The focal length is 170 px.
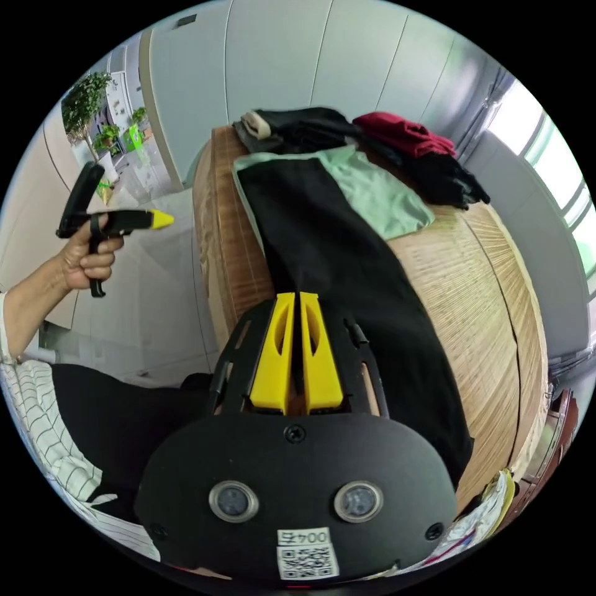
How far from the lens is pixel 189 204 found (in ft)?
3.557

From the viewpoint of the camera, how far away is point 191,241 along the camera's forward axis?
3.202 ft

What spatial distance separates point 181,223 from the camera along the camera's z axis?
3.348 feet
